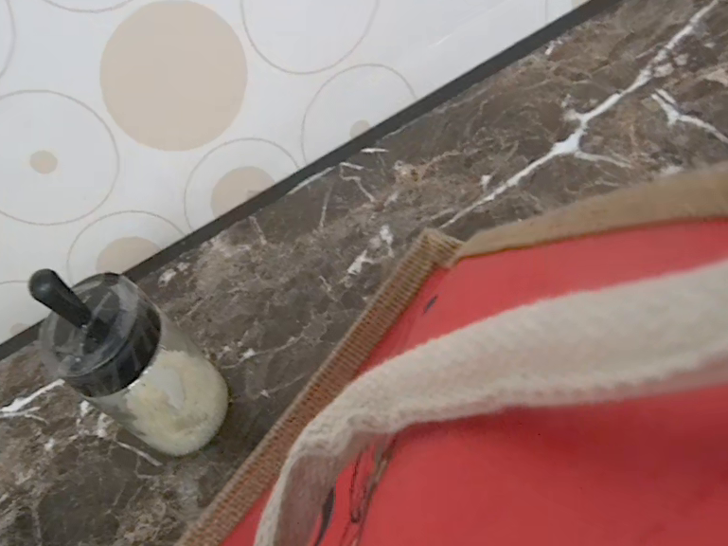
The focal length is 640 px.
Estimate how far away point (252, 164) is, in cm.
52.4
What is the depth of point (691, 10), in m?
0.46
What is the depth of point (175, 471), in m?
0.41
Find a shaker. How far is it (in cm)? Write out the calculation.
Pixel: (124, 357)
Opposite edges: (88, 400), (158, 309)
Size in the image = √((158 - 88)² + (400 - 309)²) = 115 px
True size ≈ 5.9 cm
Distance from the camera = focal length · true size / size in the image = 640 · 5.9 / 115 = 32.8 cm
